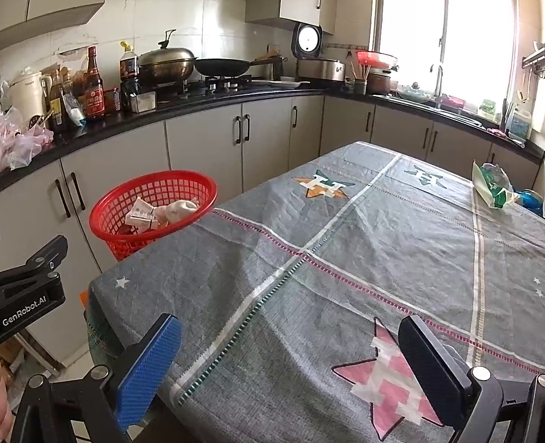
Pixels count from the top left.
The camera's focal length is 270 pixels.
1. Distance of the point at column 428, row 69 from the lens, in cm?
About 151 centimeters.
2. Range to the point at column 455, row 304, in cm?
About 22 centimeters.
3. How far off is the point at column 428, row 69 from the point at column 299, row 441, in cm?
About 223 centimeters.
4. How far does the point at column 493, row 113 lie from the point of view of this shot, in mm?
About 1279 millimeters.
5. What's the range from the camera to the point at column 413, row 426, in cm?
About 12 centimeters.
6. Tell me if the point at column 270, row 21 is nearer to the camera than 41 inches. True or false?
False.
